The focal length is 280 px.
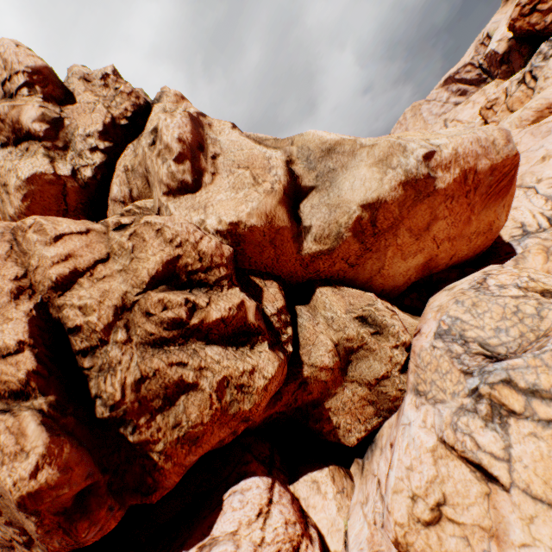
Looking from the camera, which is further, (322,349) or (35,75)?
(35,75)

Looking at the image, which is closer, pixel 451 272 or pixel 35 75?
pixel 451 272

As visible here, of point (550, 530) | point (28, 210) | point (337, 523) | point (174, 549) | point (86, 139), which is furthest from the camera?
point (86, 139)

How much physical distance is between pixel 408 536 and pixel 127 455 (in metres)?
6.99

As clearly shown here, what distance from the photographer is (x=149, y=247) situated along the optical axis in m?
6.85

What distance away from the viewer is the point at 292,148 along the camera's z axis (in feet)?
28.7

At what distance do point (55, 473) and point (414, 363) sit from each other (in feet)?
28.6

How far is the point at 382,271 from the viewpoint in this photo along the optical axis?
31.6ft

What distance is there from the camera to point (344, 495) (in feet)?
31.8

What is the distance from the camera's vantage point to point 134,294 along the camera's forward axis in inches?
269

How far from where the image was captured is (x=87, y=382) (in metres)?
6.80

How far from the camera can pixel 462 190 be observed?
760cm

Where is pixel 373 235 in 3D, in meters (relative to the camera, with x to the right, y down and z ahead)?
(2.97, -1.23, 8.44)

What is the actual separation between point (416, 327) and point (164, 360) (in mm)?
7809

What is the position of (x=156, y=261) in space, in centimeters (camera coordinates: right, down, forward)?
(-293, -35, 677)

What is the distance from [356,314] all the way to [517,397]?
13.9 ft

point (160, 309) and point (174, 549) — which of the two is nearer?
point (160, 309)

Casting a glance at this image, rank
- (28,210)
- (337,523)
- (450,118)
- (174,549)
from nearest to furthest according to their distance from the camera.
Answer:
(174,549) → (337,523) → (28,210) → (450,118)

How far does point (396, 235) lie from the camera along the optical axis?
28.0 feet

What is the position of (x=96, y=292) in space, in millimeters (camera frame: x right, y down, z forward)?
(-4357, 408, 6688)

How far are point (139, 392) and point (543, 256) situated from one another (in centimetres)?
1256

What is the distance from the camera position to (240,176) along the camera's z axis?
27.3 ft

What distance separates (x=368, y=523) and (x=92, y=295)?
9.90 metres
